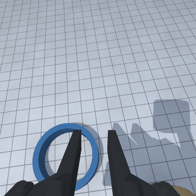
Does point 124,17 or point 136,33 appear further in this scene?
point 124,17

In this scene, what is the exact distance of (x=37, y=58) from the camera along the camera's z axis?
0.327m

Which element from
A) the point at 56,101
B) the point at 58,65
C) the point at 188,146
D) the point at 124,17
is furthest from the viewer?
the point at 124,17

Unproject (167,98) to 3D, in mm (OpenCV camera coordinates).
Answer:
(122, 2, 264)

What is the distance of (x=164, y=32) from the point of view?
0.338m

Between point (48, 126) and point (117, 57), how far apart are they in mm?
192

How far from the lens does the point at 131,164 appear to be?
22.0cm

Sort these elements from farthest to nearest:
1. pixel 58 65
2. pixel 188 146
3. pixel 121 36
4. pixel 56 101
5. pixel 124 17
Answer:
pixel 124 17 → pixel 121 36 → pixel 58 65 → pixel 56 101 → pixel 188 146

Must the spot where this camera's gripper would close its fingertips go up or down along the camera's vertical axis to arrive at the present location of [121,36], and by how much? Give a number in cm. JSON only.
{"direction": "up", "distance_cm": 17.4}

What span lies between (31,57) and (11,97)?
0.101 meters

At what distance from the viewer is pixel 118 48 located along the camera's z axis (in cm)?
32.4

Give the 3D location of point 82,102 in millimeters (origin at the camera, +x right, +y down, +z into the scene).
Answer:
(-28, 8, 271)

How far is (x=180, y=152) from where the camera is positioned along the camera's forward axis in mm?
223

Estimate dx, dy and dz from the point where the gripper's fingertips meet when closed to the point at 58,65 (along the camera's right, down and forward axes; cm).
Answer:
(-7.9, -10.1, 19.0)

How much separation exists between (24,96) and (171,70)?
28.6 cm

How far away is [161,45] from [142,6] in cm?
14.0

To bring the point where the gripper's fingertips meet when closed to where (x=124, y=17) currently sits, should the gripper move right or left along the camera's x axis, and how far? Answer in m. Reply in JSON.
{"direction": "right", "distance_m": 0.067}

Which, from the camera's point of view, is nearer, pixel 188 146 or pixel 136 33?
pixel 188 146

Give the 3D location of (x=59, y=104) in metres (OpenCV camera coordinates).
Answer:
(-0.070, 0.011, 0.273)

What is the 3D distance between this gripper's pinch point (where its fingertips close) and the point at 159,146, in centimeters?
14.9

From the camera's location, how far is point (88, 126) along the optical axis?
250 millimetres

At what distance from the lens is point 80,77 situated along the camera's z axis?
29.7 cm

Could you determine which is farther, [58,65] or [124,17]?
[124,17]

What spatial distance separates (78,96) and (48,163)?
121mm

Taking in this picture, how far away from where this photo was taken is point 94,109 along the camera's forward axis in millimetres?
264

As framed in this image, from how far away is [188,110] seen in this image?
0.252 meters

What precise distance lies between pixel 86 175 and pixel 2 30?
39.6 centimetres
